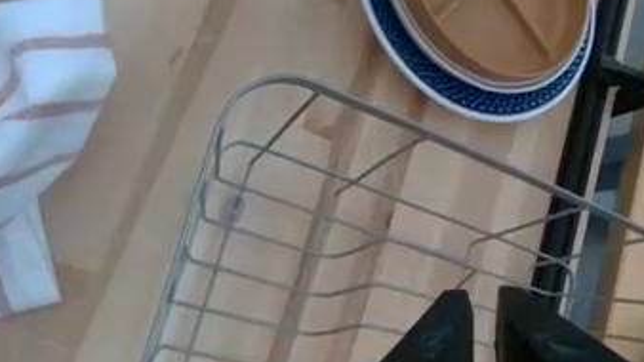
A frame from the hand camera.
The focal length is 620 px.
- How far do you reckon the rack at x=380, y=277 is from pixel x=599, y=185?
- around 251 mm
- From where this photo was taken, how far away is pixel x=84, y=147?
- around 407 mm
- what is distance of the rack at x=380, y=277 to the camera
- around 462 mm
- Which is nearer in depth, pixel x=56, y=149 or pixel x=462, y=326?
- pixel x=462, y=326
